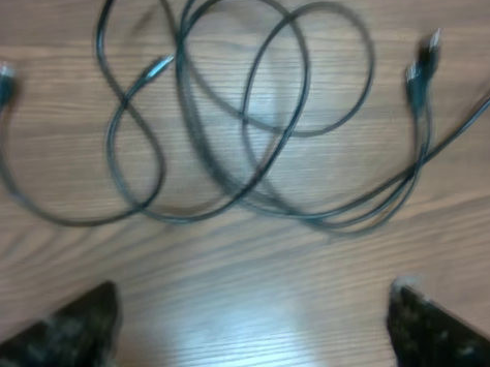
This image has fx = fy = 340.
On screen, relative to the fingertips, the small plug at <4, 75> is higher.
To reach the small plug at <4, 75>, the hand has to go left.
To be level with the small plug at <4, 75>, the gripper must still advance 22.2 centimetres.
